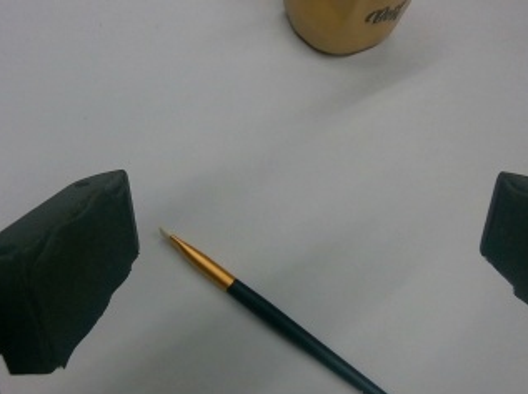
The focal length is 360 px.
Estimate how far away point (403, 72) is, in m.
0.25
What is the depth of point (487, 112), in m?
0.25
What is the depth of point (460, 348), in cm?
17.1
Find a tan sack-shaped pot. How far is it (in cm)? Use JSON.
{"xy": [345, 24], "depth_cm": 21.8}
